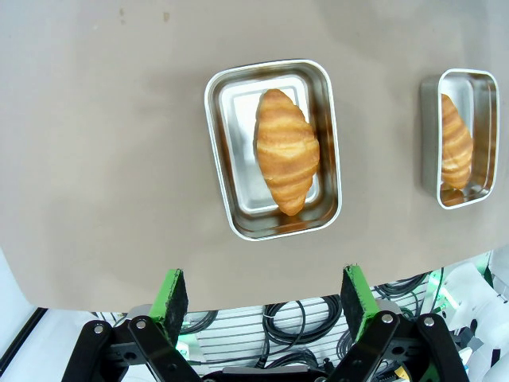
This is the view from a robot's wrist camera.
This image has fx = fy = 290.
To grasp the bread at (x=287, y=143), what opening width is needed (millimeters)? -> 67 millimeters
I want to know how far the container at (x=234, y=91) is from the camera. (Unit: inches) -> 12.4 inches
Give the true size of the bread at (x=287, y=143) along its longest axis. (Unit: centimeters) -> 14.2 centimeters
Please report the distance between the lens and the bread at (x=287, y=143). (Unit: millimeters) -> 292 millimeters
